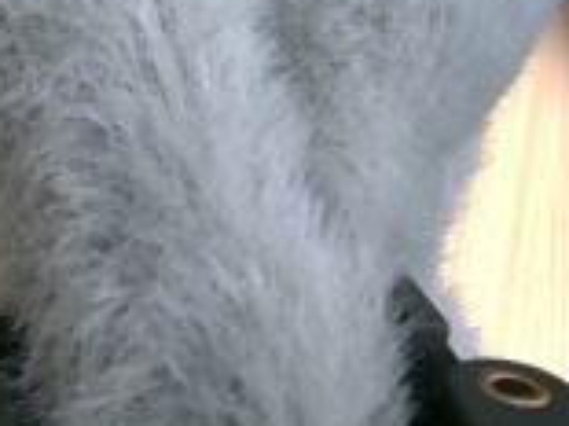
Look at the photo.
Locate the plush fabric with one point.
(200,225)

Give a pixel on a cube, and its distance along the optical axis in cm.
Not in view

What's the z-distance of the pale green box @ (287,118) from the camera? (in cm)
No pale green box in this image

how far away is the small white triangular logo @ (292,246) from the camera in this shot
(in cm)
Not in frame

